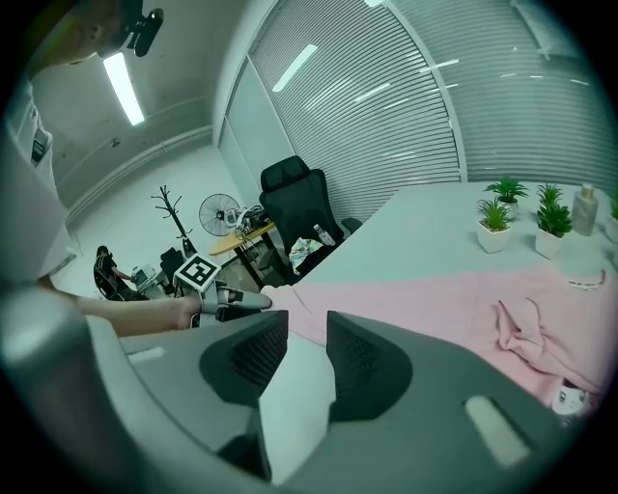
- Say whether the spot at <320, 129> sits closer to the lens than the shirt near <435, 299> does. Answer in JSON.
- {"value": false}
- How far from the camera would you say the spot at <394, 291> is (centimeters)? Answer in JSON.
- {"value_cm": 20.8}
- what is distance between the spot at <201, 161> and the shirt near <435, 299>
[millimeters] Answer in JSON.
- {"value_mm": 3669}
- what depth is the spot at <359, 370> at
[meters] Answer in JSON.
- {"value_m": 0.067}
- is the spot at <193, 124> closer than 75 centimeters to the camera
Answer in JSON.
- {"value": false}
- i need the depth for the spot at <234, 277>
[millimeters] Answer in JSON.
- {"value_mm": 2401}
